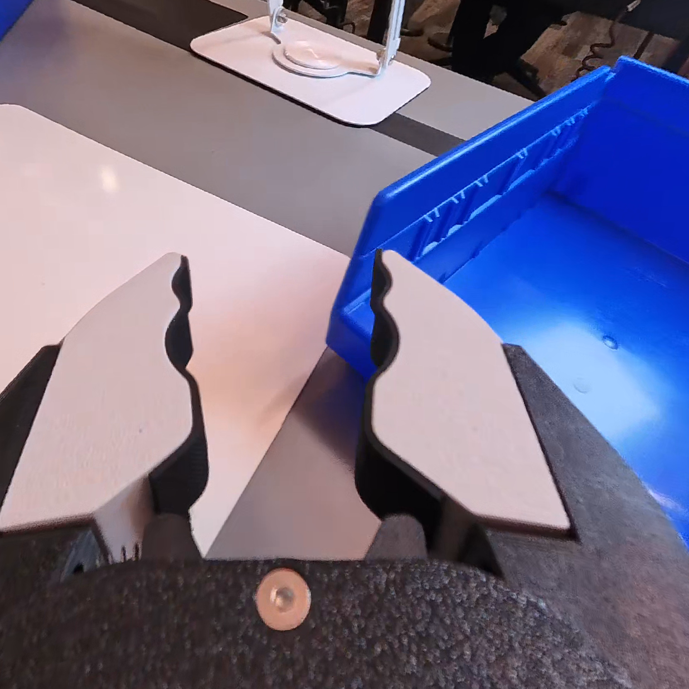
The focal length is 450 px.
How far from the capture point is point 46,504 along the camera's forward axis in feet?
0.200

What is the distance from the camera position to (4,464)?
64 millimetres

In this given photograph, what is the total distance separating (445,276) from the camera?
289mm

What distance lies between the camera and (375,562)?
0.190 ft

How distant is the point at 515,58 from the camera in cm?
183.2

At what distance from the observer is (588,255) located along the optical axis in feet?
1.123

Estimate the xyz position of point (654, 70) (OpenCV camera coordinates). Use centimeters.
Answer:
(19.5, -18.0, 29.8)

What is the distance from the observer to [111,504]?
0.062m

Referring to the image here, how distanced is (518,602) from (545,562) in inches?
0.40

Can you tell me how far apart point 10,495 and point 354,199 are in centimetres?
30.0

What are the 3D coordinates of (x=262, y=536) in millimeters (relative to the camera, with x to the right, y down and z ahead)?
(-35, 73, 187)

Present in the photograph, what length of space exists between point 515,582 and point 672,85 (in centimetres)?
35.9

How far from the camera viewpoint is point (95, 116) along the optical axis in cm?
31.4

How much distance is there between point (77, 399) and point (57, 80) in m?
0.408

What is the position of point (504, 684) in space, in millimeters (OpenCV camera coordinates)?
(14, 32, 51)

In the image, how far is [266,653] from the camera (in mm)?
50
